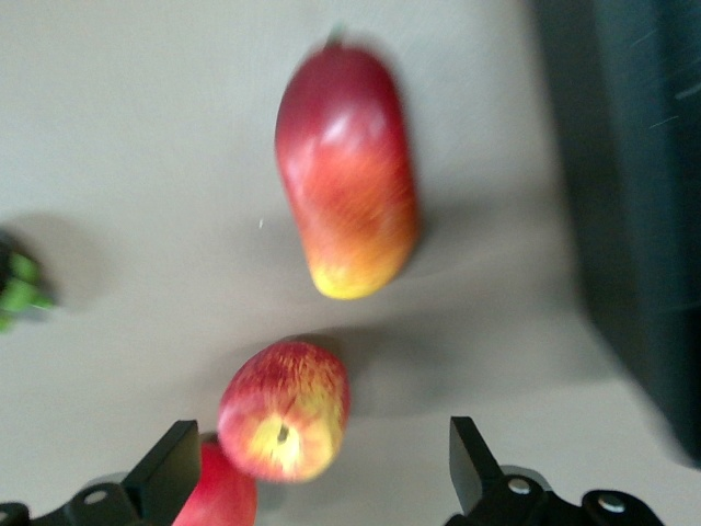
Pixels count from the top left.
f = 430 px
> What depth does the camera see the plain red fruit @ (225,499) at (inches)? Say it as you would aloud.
ten inches
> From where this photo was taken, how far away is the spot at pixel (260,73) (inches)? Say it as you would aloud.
nine inches
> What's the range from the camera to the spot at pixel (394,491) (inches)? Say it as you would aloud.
twelve inches
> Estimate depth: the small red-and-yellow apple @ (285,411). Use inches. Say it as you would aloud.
eight inches
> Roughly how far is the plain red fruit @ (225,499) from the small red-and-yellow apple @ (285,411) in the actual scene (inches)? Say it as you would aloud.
four inches
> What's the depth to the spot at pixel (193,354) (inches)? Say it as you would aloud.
eleven inches
